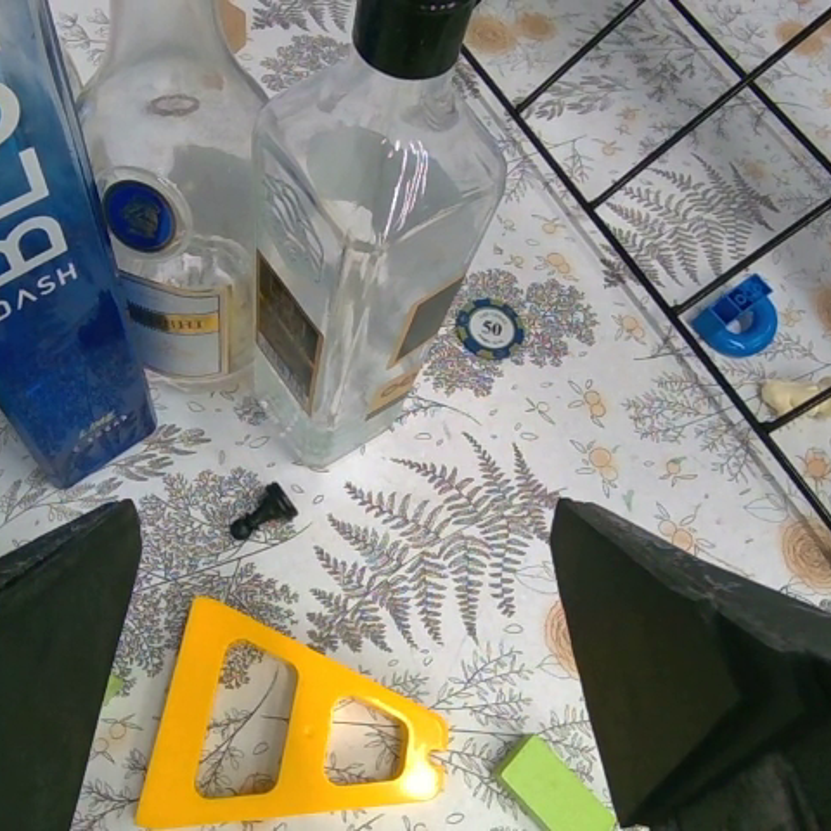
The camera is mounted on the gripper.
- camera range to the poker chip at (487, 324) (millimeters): 435
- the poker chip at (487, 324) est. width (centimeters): 4
